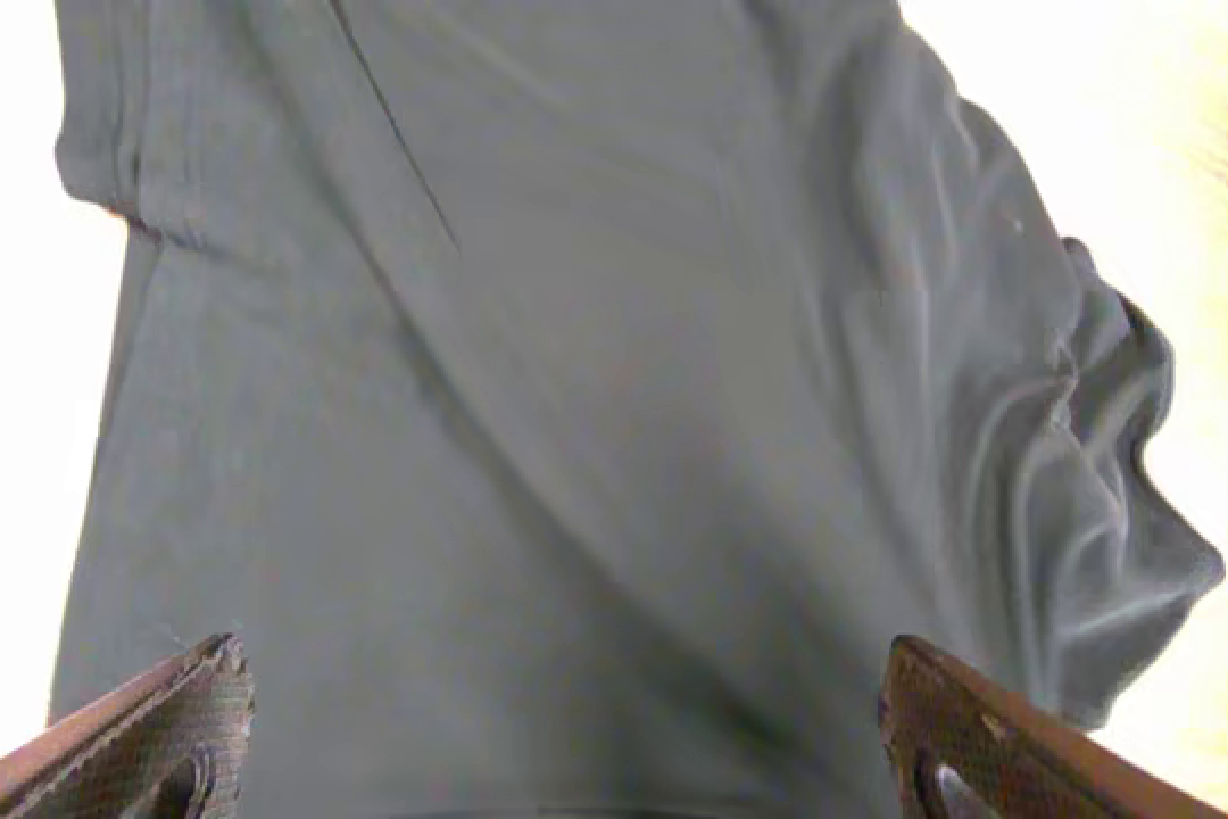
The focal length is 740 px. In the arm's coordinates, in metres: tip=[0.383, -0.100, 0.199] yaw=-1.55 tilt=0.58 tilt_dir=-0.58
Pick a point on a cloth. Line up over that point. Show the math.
Cloth: pixel (640, 390)
Going straight down, the gripper lands at: (386, 500)
Gap right in the image ≈ 0.110 m
Gap up in the image ≈ 0.047 m
Image right, in the arm's axes = (cos(yaw), sin(yaw)) = (cos(-1.55), sin(-1.55)) = (0.021, -1.000)
Image up, in the arm's axes = (-sin(yaw), cos(yaw)) = (1.000, 0.021)
Move = gap right × image right + gap up × image up = 0.110 × (0.021, -1.000) + 0.047 × (1.000, 0.021) = (0.049, -0.109) m
New position = tip + move = (0.383, -0.100) + (0.049, -0.109) = (0.432, -0.209) m
Distance to move = √(0.049² + (-0.109)²) = 0.120 m
Lined up before the move (within 0.02 m)? 0.120 ≥ 0.02, so no
